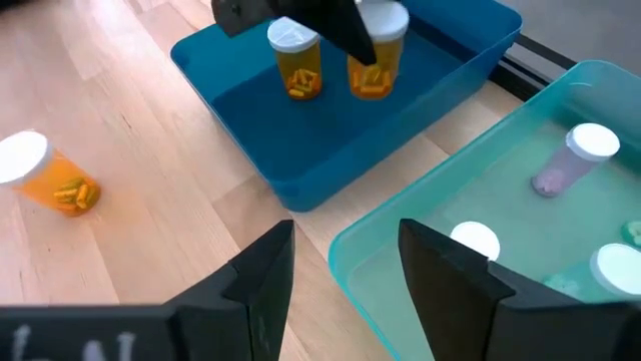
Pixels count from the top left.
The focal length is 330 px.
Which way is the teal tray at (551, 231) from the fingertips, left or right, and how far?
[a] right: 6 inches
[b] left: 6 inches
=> a
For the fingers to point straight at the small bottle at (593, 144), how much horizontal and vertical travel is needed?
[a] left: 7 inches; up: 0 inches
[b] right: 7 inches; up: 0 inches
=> b
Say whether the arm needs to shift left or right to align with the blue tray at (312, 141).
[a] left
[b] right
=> a
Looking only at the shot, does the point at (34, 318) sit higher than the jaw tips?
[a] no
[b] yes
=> a
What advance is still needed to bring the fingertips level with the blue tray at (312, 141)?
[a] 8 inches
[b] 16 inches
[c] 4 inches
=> a
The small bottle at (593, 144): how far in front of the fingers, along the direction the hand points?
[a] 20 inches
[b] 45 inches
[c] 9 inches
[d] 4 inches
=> d
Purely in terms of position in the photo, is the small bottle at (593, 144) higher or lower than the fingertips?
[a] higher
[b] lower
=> a
